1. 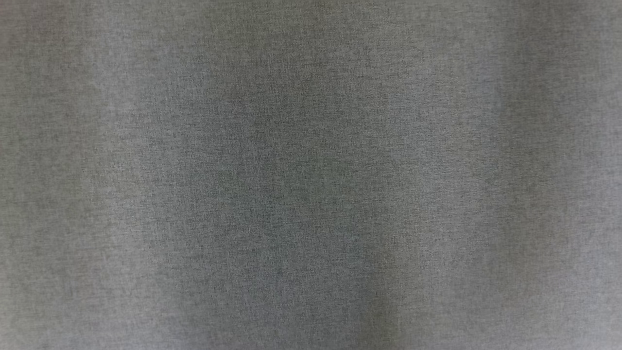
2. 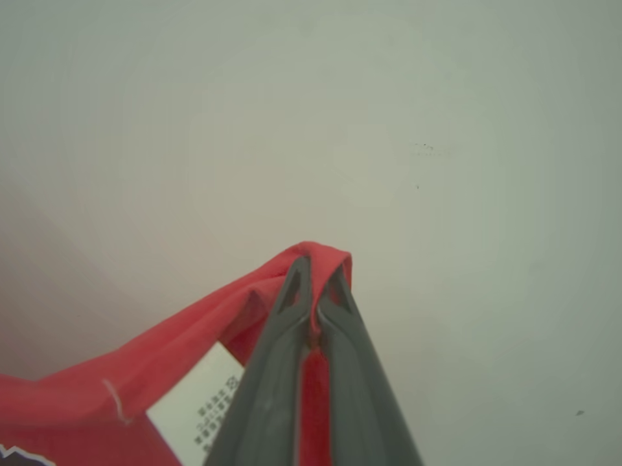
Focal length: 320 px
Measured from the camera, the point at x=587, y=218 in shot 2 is 23.1 centimeters away.
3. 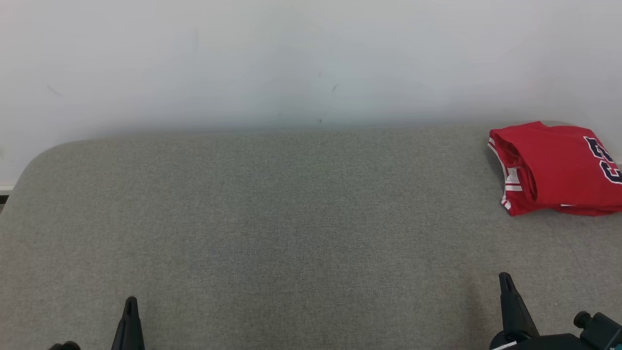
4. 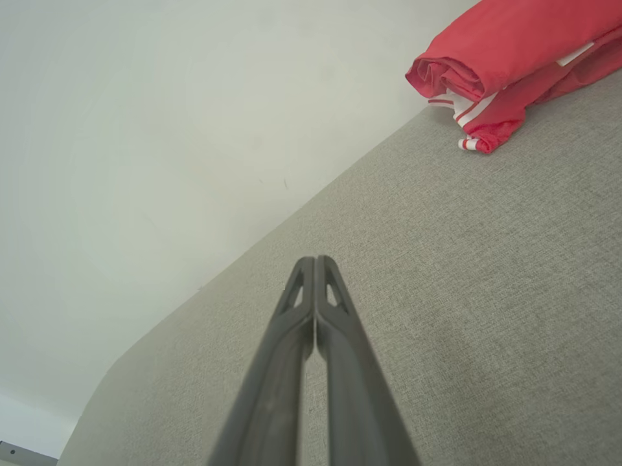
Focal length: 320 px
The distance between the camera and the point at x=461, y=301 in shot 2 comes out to 26.2 centimeters.
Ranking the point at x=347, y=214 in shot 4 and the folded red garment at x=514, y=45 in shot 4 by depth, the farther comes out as the point at x=347, y=214 in shot 4.
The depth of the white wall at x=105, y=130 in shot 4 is 59.2 centimeters.
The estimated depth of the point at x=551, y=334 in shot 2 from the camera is 22.7 centimeters.
